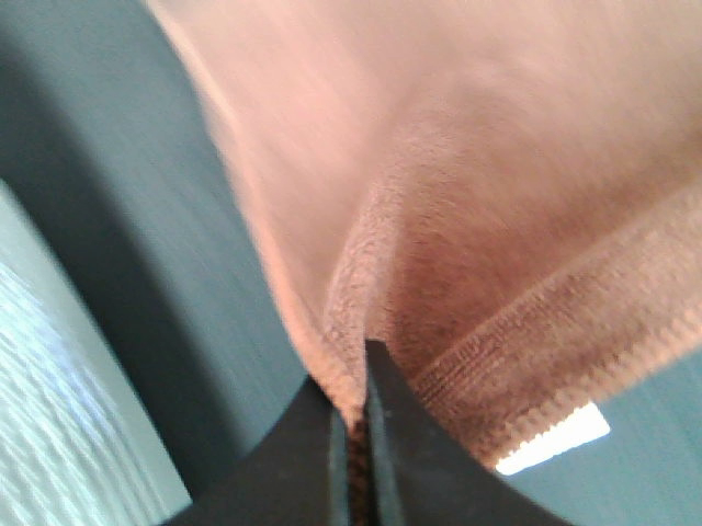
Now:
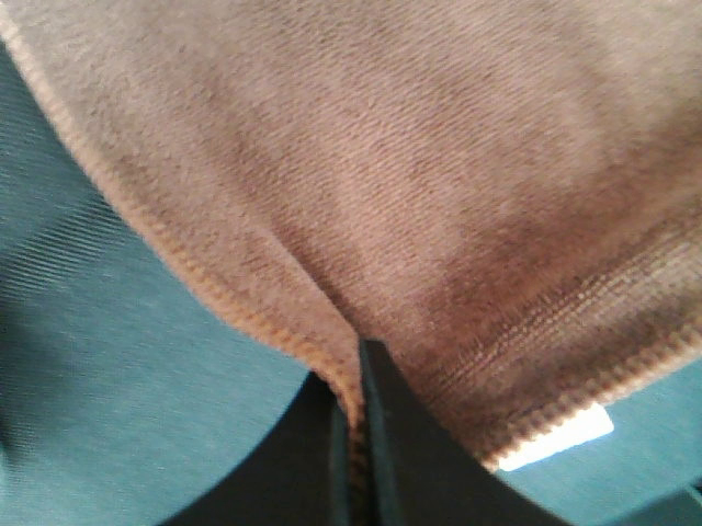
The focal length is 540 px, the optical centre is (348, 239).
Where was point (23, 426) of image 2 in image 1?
out of view
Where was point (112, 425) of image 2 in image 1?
out of view
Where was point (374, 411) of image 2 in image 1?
on the gripper
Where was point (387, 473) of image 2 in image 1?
on the gripper
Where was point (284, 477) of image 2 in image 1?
on the gripper
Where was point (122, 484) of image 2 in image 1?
out of view
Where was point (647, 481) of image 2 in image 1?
out of view
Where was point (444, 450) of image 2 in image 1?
on the gripper
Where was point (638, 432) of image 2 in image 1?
out of view
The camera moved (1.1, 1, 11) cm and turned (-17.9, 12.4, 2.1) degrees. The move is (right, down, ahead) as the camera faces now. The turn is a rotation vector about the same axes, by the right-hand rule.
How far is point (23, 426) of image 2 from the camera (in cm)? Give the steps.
In image 1: out of view, so can't triangulate
Depth by eye ≈ 21.4 cm
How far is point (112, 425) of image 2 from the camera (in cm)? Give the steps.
In image 1: out of view, so can't triangulate
Depth by eye ≈ 22.0 cm
